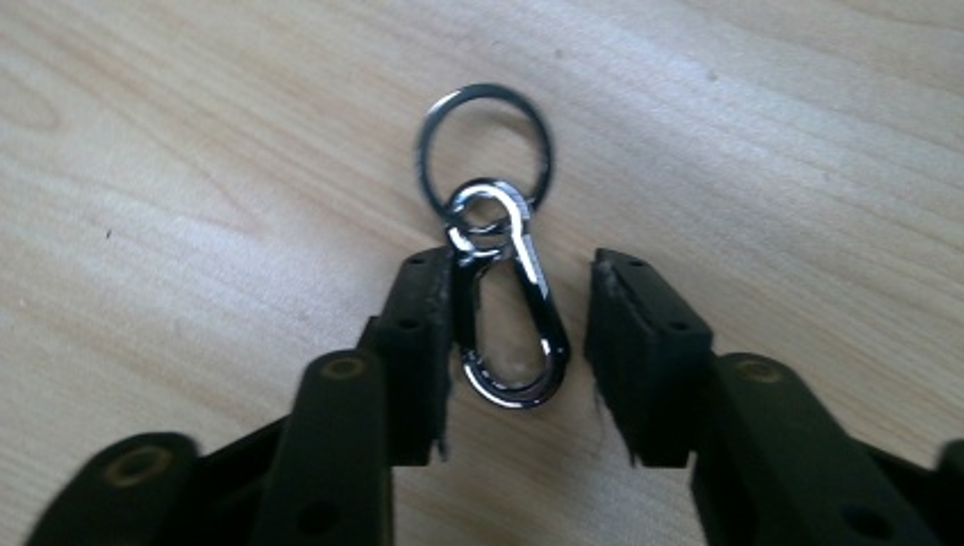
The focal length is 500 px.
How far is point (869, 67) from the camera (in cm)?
10.3
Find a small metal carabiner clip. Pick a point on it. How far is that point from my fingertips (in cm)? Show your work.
Where the fingertips would meet: at (520, 301), depth ≈ 11.2 cm
Small metal carabiner clip: at (474, 258), depth ≈ 9.2 cm
Ahead = object depth - fingertip depth = 9.2 - 11.2 = -2.0 cm
Right of the fingertips ≈ -1.0 cm
Down from the fingertips ≈ -0.9 cm
Total distance = sqrt(ahead^2 + right^2 + down^2) = sqrt((-2.0)^2 + (-1.0)^2 + (-0.9)^2) = 2.4 cm
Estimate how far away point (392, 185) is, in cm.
10.7
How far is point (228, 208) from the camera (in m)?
0.108
